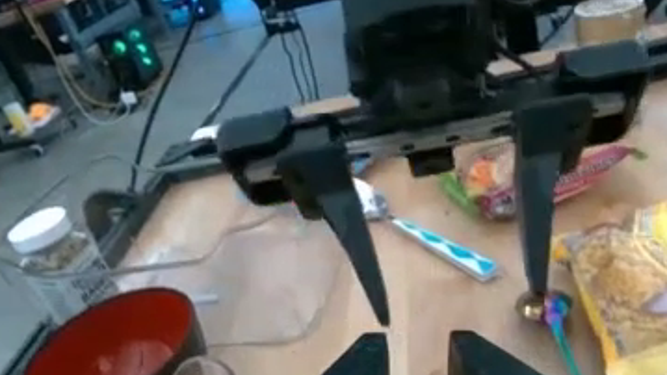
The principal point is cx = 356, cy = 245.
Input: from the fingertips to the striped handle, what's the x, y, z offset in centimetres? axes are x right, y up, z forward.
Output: (7.0, 0.9, 33.4)
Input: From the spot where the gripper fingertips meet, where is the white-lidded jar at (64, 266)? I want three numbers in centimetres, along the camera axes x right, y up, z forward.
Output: (-22.9, 0.3, 34.0)
